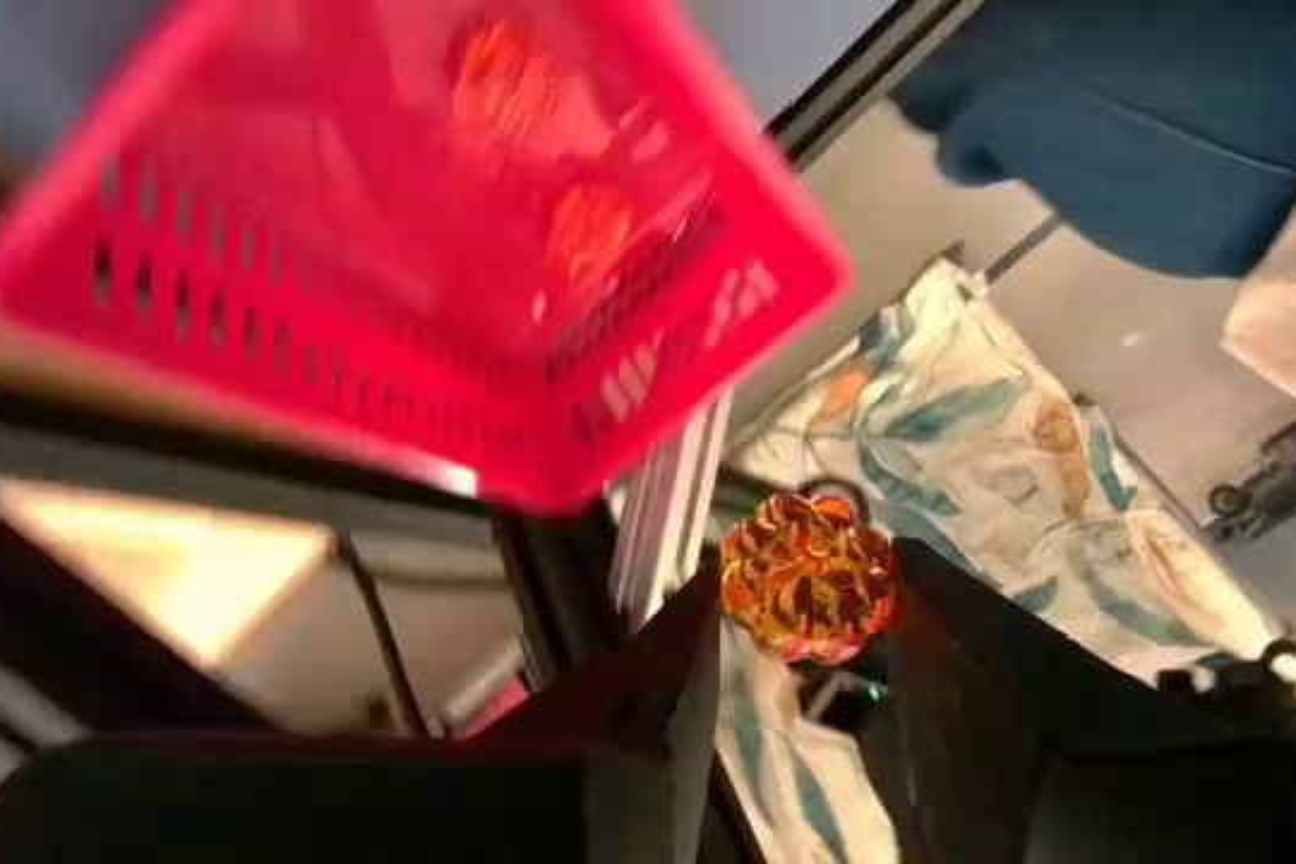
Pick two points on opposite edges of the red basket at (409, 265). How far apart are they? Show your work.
Actual span ≈ 15.5 cm
Opposite edges: (114, 82), (795, 331)
Apparent span = √((795 - 114)² + (331 - 82)²) = 725 px
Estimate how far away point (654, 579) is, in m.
0.234
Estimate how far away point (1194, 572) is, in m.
1.437
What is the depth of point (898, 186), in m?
1.480
